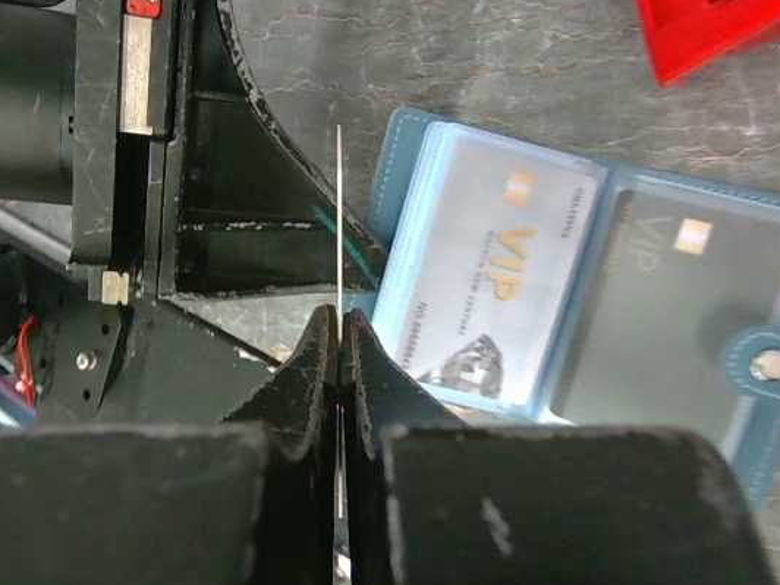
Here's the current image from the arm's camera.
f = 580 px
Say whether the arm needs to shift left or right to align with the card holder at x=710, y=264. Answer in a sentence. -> For alignment with the card holder at x=710, y=264, the direction of travel is right.
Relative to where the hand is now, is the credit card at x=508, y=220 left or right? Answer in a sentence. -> Measured against the claw, the credit card at x=508, y=220 lies right.
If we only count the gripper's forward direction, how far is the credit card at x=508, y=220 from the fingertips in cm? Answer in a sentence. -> Measured along the approach axis, the fingertips are short of the credit card at x=508, y=220 by 5.8cm.
